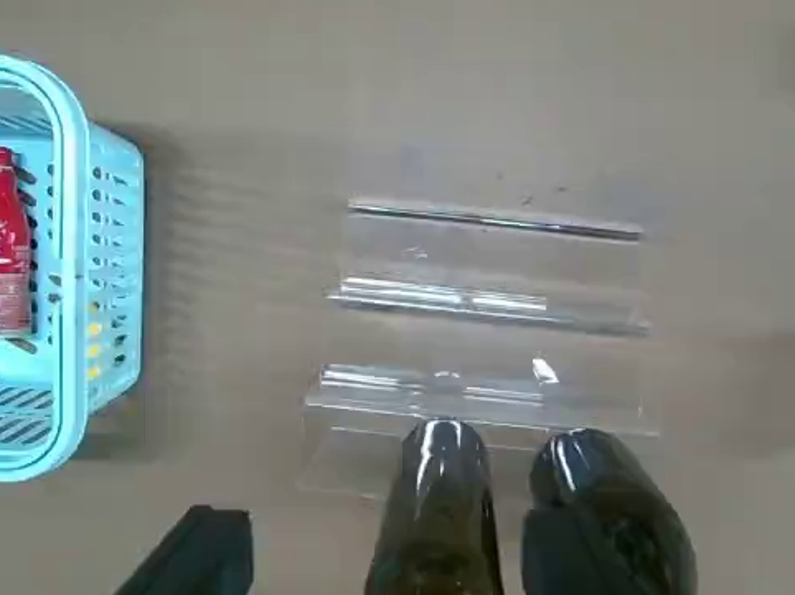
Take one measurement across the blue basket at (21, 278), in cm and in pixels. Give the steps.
Physical size ~ 31.3 cm
Opposite edges: (21, 61), (21, 478)
Size in pixels = 478 - 61 = 417 px
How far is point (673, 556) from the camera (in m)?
0.340
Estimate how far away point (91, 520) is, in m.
0.687
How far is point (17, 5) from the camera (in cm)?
62.2
